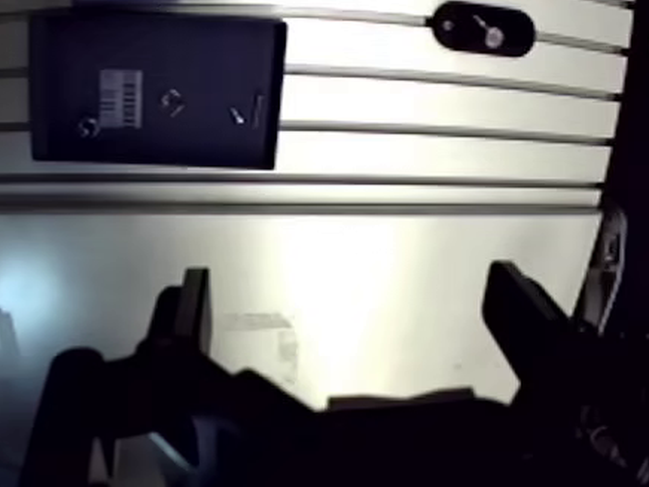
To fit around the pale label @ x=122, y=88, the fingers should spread 38 mm.
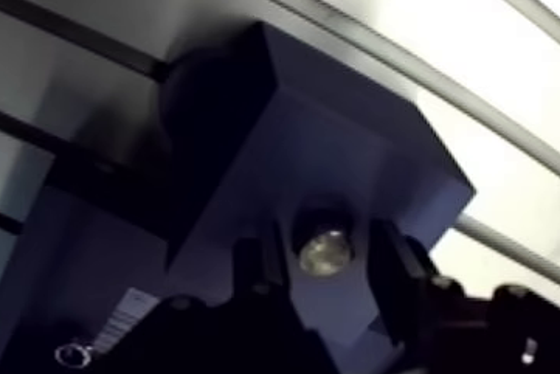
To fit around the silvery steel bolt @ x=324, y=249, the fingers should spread 16 mm.
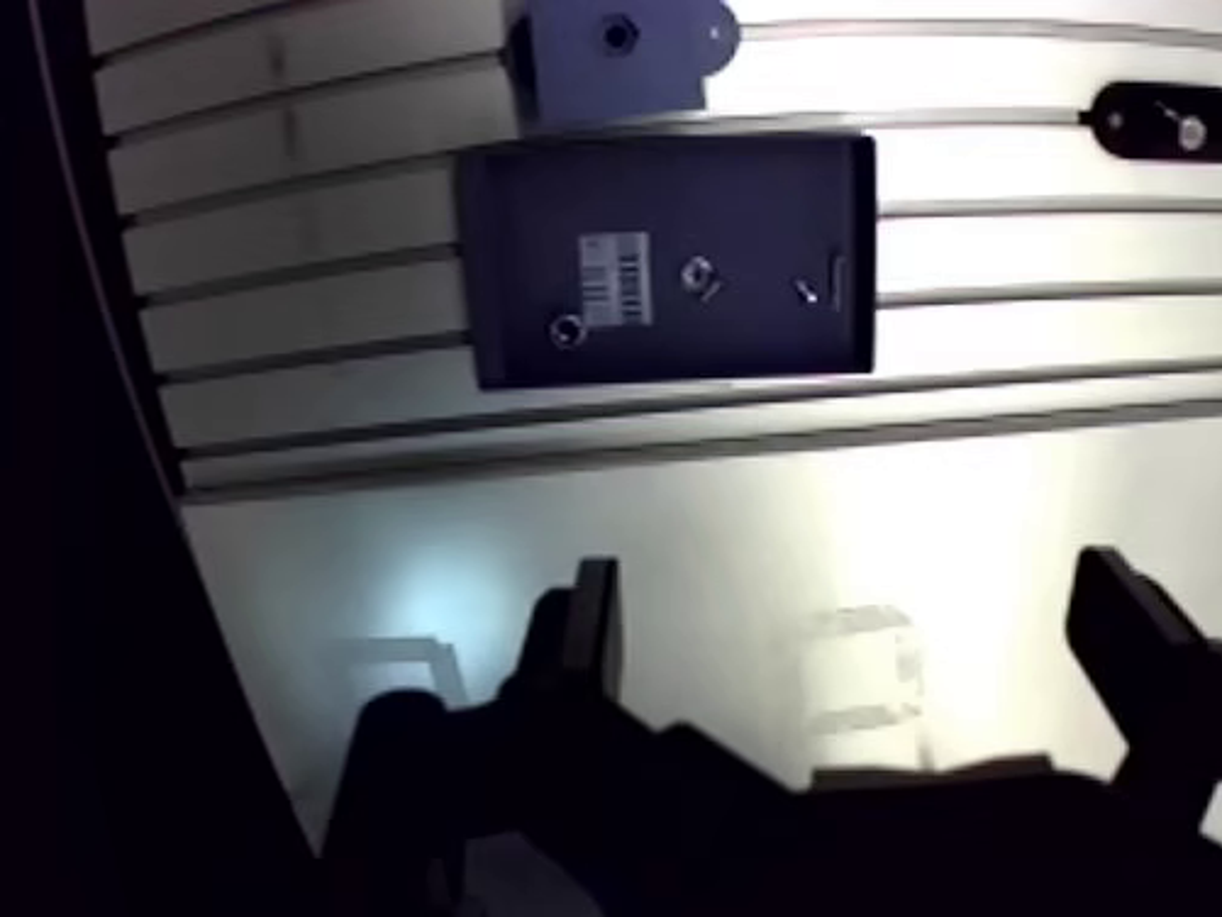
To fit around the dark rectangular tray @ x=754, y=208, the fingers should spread 129 mm.
